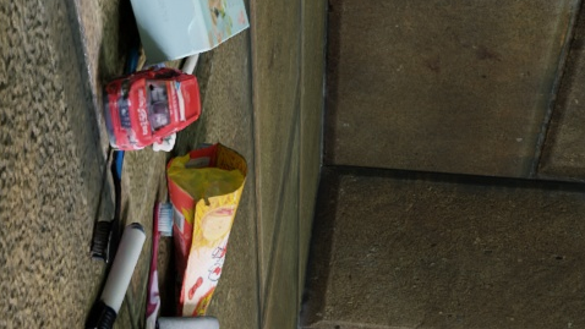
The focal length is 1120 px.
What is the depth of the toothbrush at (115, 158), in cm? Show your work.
Opposite edges: (140, 52), (101, 261)
Physical size across the line of sight ≈ 15.3 cm
Apparent size = √((140 - 101)² + (261 - 52)²) = 213 px
Depth = focal length · physical size / apparent size = 1120 · 15.3 / 213 = 80.5 cm
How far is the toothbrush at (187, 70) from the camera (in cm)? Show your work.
Opposite edges: (195, 53), (162, 151)
Physical size across the line of sight ≈ 9.4 cm
Apparent size = √((195 - 162)² + (151 - 53)²) = 103 px
Depth = focal length · physical size / apparent size = 1120 · 9.4 / 103 = 102.2 cm
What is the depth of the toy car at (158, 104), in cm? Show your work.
Opposite edges: (103, 109), (201, 109)
Physical size across the line of sight ≈ 6.9 cm
Apparent size = 201 - 103 = 98 px
Depth = focal length · physical size / apparent size = 1120 · 6.9 / 98 = 78.9 cm
